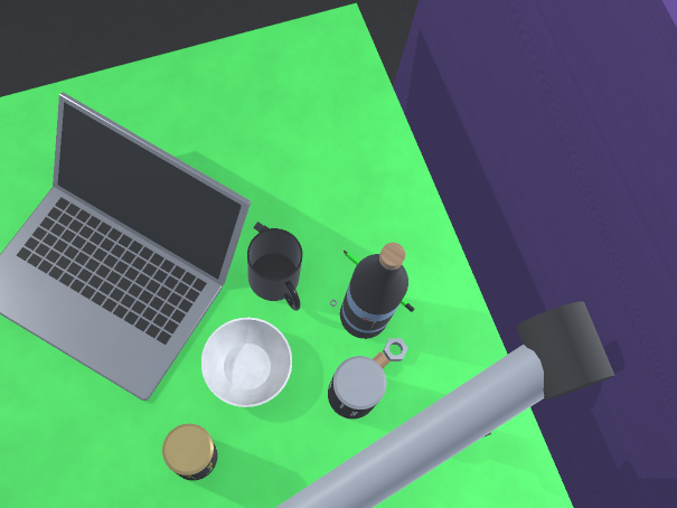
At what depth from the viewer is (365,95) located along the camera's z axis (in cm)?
143.8

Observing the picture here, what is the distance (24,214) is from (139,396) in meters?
0.340

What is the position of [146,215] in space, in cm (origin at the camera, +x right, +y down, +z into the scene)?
(-28.5, -5.7, 127.3)

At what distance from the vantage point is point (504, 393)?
2.140 ft

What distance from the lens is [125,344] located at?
126.2 centimetres

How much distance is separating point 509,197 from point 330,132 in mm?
330

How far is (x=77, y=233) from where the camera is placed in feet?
4.289

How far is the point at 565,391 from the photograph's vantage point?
2.069 ft

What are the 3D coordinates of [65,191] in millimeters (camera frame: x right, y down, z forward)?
(-419, -95, 1322)

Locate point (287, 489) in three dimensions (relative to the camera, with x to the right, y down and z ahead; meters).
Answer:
(-0.074, 0.337, 1.229)

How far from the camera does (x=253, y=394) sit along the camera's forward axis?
1.255 m

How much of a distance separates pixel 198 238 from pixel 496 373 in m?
0.688

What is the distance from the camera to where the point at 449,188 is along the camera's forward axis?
1.748 meters

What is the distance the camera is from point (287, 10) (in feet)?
7.414

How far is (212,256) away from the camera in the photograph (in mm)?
1267

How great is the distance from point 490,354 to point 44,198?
0.726 meters

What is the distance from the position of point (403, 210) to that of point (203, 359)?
39.9 cm
